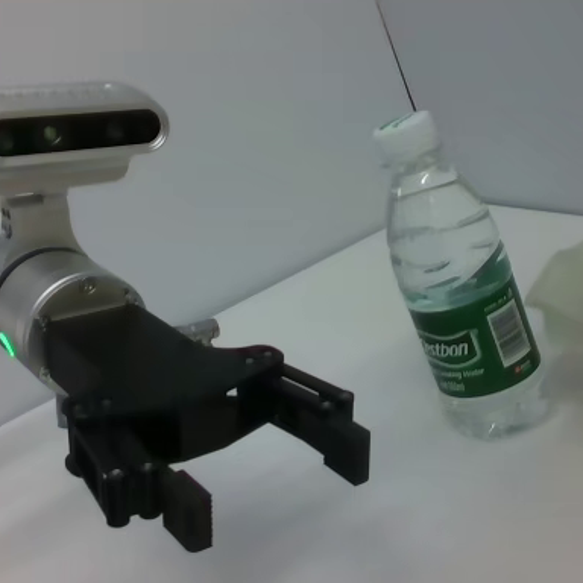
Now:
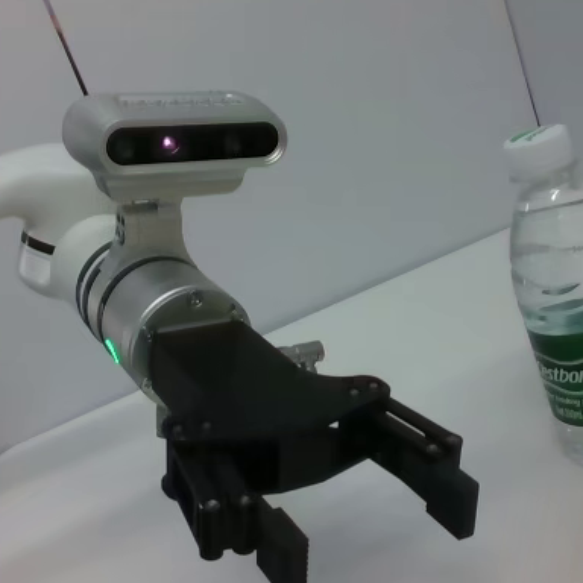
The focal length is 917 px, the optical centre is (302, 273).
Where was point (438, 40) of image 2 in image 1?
[315, 41]
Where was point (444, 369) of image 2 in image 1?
[339, 358]
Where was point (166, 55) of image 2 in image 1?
[44, 65]
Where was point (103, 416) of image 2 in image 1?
[3, 433]
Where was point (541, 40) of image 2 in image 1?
[413, 37]
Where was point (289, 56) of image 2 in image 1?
[170, 62]
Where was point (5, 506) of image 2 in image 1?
out of view
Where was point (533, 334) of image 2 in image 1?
[415, 313]
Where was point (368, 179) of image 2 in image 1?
[257, 180]
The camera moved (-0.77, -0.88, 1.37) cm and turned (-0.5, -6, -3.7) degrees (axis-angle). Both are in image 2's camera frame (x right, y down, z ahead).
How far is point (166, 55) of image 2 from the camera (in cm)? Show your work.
In image 1: (44, 65)
Lens distortion: small
Corrected for the turn = (44, 65) rotated by (0.5, 6, 3.7) degrees = (158, 49)
Shift in x = 158 - 166 = -8 px, too small to triangulate
Depth by eye ≈ 80.4 cm
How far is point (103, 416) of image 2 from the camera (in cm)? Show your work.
In image 1: (3, 433)
Lens distortion: small
Corrected for the turn = (3, 433) rotated by (0.5, 6, 3.7) degrees = (97, 404)
Shift in y = 404 - 416 = -12 px
Pixels from centre = 404 - 273 = 131 px
Depth = (focal length × move down - pixels from centre × move ahead) / shift = (917 × (-0.88) - 131 × 1.37) / (-12) = (-806.96 - 179.47) / (-12) = -986.43 / (-12) = 82.2 cm
